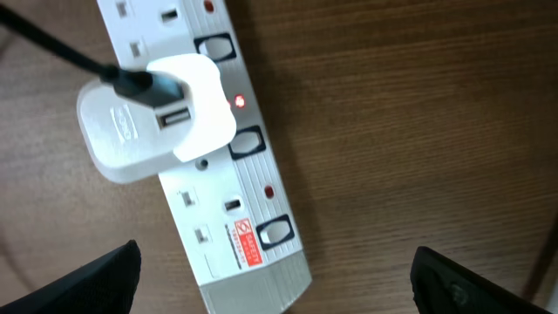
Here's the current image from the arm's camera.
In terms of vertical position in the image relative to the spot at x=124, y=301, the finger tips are further up.
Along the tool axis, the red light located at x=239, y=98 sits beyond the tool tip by 0.086 meters.
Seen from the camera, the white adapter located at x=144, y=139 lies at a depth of 0.122 meters.
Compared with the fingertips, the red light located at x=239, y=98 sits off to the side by 0.021 meters left.
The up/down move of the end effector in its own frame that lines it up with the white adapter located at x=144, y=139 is 0.027 meters up.
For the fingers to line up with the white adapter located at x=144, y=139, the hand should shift 0.057 meters left.
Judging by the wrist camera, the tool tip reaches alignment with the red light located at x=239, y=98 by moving up.
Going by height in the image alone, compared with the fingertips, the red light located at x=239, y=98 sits higher.
